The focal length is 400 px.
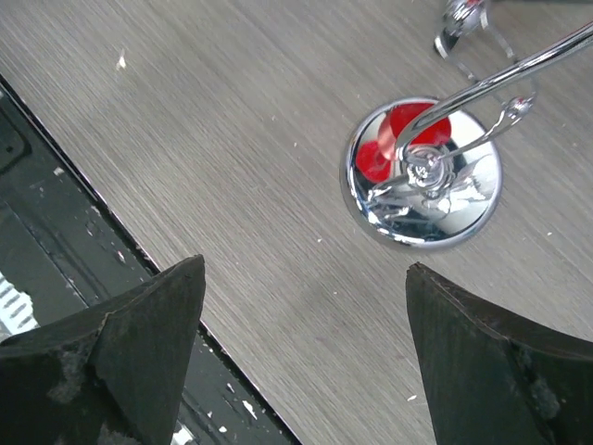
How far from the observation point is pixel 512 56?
0.39 meters

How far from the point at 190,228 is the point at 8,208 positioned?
17.7 cm

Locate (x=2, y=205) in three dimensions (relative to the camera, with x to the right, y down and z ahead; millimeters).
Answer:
(-281, -16, 389)

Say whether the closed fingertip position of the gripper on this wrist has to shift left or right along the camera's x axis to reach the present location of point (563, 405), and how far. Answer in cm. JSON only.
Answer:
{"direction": "right", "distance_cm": 3.6}

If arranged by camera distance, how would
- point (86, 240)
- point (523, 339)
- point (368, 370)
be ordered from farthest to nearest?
point (86, 240) > point (368, 370) > point (523, 339)

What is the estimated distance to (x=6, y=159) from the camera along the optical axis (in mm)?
391

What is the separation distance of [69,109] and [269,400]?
342 millimetres

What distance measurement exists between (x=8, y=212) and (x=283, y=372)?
300 millimetres

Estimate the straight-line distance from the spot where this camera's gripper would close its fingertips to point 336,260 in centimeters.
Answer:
22.1

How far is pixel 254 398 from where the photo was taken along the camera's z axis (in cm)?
35.1

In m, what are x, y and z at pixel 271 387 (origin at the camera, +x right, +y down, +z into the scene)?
(-0.022, 0.145, 0.351)

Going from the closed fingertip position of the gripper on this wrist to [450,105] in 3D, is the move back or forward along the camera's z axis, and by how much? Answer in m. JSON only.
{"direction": "forward", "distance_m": 0.078}

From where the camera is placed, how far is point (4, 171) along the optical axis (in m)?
0.39

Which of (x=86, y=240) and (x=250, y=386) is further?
(x=86, y=240)

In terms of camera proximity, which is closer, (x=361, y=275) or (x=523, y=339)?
(x=523, y=339)

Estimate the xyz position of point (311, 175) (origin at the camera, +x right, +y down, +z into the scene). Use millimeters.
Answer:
(15, -44, 381)

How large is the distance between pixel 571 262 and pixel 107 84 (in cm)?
47.8

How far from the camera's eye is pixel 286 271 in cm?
36.8

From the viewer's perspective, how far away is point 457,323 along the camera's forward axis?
0.312 ft

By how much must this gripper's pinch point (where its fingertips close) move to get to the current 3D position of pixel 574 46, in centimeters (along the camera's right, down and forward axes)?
(12.6, -9.8, 2.8)

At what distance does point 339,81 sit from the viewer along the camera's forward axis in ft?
1.30

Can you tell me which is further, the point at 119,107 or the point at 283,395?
the point at 119,107

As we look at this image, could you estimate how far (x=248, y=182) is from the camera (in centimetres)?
38.4

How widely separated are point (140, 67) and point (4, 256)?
0.733 ft

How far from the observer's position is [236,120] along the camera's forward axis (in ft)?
1.29

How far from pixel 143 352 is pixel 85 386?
2.4 centimetres

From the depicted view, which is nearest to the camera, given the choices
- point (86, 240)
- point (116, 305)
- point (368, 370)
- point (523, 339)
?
point (523, 339)
